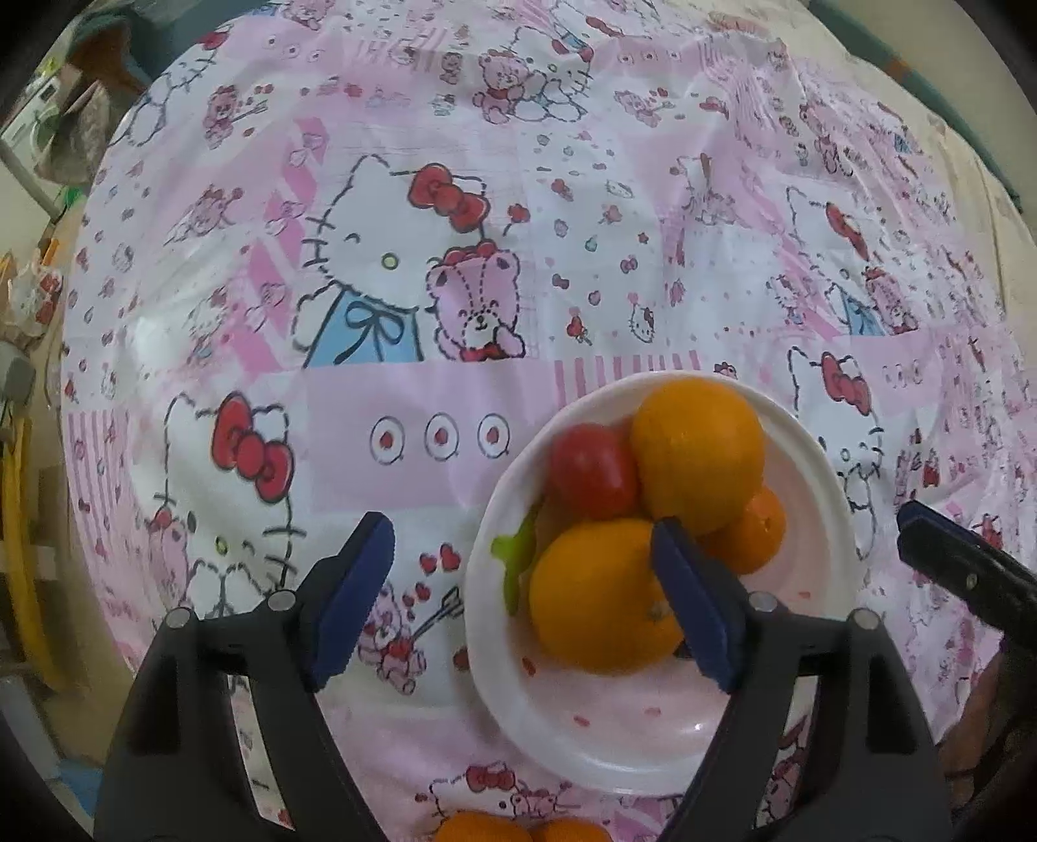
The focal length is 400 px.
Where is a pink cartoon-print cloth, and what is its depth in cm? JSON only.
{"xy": [369, 238], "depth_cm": 17.6}
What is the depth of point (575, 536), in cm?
13.4
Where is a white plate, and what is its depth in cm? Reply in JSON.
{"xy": [639, 732], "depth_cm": 13.5}
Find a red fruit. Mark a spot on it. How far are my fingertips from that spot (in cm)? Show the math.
Where the fingertips would meet: pixel (520, 519), depth ≈ 13.1 cm
Red fruit: pixel (592, 471), depth ≈ 13.8 cm
Ahead = object depth − fingertip depth = 13.8 − 13.1 = 0.7 cm
Right of the fingertips ≈ 2.5 cm
Down from the fingertips ≈ -1.5 cm
Straight-line distance = √(ahead² + right² + down²) = √(0.7² + 2.5² + (-1.5)²) = 3.0 cm
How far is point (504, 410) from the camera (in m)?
0.169
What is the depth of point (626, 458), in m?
0.139
